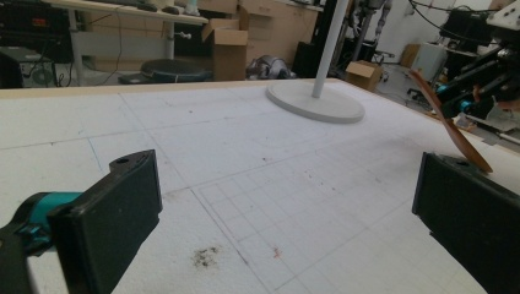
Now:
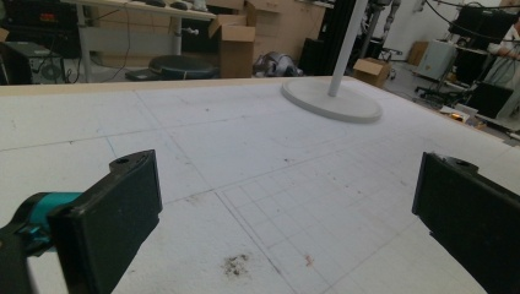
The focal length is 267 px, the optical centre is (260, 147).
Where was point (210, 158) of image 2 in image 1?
[189, 158]
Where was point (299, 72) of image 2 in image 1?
[293, 75]
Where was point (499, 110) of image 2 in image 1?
[489, 111]
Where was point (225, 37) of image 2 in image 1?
[217, 41]
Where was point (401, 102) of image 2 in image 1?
[385, 103]
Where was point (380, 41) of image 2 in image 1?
[372, 43]
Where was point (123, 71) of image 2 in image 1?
[115, 75]
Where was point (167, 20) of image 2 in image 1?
[160, 24]
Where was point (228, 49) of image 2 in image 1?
[221, 53]
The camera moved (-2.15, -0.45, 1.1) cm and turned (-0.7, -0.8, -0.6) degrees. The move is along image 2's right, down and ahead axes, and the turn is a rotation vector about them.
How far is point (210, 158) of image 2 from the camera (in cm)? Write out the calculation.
Same point in image 1: (189, 158)
Lens distortion: small
Corrected for the turn = (189, 158) rotated by (0.7, 0.8, 0.6) degrees = (193, 154)
Disparity in x = 193 - 210 = -17 px
Pixels from centre = 193 - 260 = -67 px
Depth = (focal length · move right - pixels from centre · move ahead) / disparity = (267 · (-2.15) - (-67) · 1.1) / (-17) = (-574.05 - (-73.7)) / (-17) = -500.35 / (-17) = 29.4 cm
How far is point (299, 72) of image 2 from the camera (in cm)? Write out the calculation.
Same point in image 1: (293, 75)
Lens distortion: small
Corrected for the turn = (293, 75) rotated by (0.7, 0.8, 0.6) degrees = (298, 72)
Disparity in x = 298 - 299 = -1 px, too small to triangulate
Depth ≈ 273.9 cm
